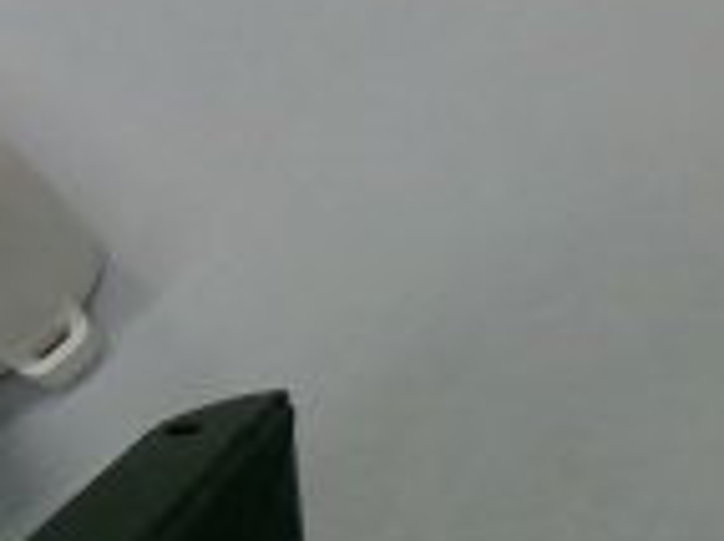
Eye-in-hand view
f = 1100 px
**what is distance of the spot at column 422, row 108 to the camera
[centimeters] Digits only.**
19.3

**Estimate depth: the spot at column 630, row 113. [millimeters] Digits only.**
177

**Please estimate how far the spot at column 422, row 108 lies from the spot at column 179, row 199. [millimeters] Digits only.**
44

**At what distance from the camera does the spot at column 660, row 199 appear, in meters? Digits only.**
0.165

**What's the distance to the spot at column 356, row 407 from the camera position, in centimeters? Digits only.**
16.2

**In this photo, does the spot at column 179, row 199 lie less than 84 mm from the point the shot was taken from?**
no

